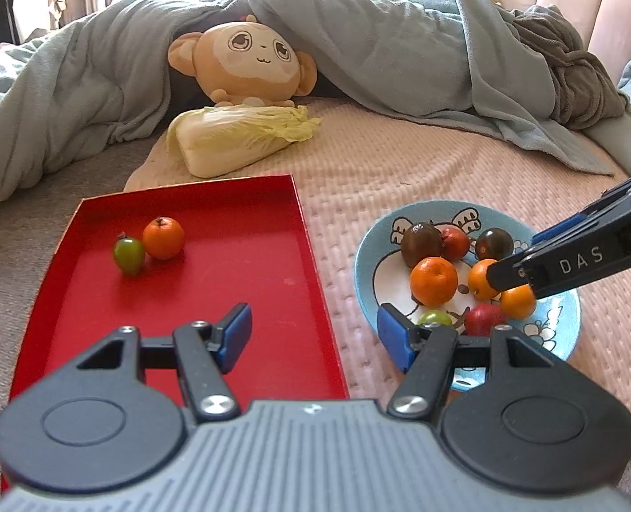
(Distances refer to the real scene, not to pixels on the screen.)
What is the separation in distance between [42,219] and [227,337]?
0.418 m

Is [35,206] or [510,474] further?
[35,206]

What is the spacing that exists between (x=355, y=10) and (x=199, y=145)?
1.196 feet

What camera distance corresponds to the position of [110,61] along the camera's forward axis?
41.2 centimetres

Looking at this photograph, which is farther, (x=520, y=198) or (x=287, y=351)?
(x=520, y=198)

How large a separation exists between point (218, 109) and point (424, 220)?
10.57 inches

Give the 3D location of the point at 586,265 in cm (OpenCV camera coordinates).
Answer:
(9.6, 0.6, 8.8)

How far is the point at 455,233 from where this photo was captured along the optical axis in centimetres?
27.8

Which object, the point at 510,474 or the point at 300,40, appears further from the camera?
the point at 300,40

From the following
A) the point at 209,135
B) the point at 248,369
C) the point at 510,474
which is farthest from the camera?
the point at 209,135

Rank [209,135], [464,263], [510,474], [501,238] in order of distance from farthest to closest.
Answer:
1. [209,135]
2. [464,263]
3. [501,238]
4. [510,474]

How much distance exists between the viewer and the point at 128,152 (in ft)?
1.455

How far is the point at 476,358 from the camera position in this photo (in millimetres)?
91

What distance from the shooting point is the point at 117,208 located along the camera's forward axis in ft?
1.007

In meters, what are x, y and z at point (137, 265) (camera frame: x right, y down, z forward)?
(-0.157, 0.011, 0.261)

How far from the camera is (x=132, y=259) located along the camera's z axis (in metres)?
0.258

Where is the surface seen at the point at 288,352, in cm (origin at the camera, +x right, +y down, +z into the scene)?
(-1.9, 6.9, 23.0)

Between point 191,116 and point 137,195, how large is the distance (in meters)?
0.114

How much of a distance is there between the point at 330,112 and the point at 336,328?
38.8 centimetres

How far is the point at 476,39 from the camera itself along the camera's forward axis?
1.415ft

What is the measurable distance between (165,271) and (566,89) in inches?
29.26

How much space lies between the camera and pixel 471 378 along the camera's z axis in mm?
196

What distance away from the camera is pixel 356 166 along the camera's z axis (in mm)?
380
